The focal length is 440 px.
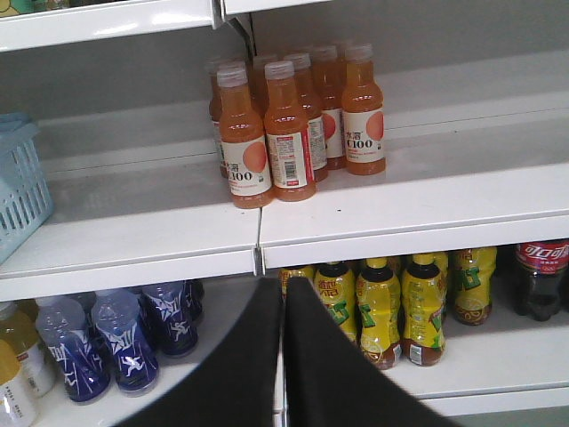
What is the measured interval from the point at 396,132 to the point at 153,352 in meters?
0.599

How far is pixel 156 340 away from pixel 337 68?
0.563 metres

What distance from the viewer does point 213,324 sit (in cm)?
88.6

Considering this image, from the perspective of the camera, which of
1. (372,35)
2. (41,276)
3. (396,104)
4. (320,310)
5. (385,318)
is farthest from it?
(396,104)

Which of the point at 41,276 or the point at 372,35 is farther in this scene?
the point at 372,35

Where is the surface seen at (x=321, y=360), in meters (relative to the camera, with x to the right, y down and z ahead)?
(0.007, 0.028, 0.077)

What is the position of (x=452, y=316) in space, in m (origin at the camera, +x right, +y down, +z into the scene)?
(0.307, 0.211, 0.801)

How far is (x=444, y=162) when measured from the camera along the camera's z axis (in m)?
0.718

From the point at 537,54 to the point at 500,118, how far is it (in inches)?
4.81

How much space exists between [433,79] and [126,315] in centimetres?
66.6

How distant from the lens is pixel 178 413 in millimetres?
60

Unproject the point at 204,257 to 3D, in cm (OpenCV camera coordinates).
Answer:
(-10.1, 7.4, 56.3)

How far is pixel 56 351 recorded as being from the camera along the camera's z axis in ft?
2.303

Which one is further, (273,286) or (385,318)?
(385,318)

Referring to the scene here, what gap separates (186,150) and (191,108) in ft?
0.280

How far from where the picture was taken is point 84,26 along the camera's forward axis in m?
0.437

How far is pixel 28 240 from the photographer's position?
2.143 feet

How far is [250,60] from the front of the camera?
2.532 ft

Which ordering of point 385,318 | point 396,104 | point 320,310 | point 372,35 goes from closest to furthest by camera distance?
point 320,310
point 385,318
point 372,35
point 396,104

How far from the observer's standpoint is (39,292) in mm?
578

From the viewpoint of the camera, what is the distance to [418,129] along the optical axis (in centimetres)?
84.4

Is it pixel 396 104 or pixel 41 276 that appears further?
pixel 396 104

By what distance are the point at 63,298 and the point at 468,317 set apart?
0.674 meters
